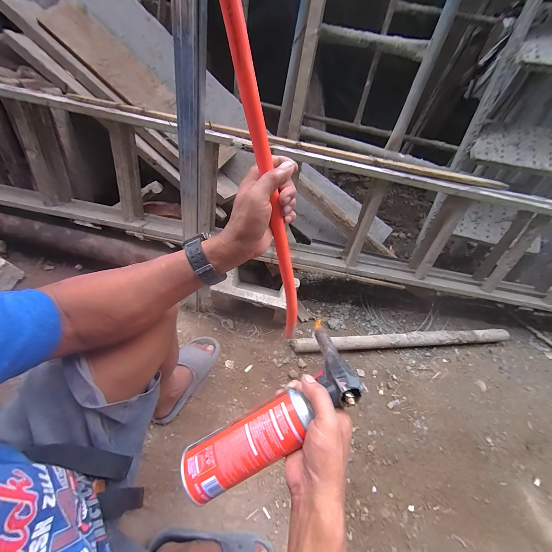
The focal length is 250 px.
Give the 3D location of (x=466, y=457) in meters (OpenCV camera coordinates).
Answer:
(0.581, 0.553, 0.751)

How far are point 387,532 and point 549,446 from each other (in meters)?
0.61

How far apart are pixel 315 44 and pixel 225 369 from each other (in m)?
1.27

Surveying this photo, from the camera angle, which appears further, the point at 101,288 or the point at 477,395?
the point at 477,395

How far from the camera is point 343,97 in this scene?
1356 mm

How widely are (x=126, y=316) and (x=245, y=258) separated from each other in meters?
0.17

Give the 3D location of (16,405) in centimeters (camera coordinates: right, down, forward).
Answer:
(-36.9, 18.3, 35.0)

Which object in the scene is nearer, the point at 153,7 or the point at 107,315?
the point at 107,315

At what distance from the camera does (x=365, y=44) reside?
3.176ft

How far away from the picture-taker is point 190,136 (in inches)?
21.18

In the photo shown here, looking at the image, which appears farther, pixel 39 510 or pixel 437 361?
pixel 437 361

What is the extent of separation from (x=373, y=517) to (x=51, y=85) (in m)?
1.68

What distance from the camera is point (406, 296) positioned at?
1074mm

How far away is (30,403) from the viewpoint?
347mm

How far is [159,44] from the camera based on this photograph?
97.3 centimetres

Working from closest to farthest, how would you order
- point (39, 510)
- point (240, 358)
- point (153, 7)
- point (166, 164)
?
1. point (39, 510)
2. point (240, 358)
3. point (166, 164)
4. point (153, 7)

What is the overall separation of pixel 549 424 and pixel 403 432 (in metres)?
0.52

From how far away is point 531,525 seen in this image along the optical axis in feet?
2.20

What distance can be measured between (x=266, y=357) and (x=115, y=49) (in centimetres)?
125.4

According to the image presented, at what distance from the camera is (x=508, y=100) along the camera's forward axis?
3.131 ft

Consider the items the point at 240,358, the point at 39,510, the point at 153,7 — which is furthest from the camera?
the point at 153,7

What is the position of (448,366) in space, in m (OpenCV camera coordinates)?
(0.647, 0.337, 0.920)

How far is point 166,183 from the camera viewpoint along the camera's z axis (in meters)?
1.25
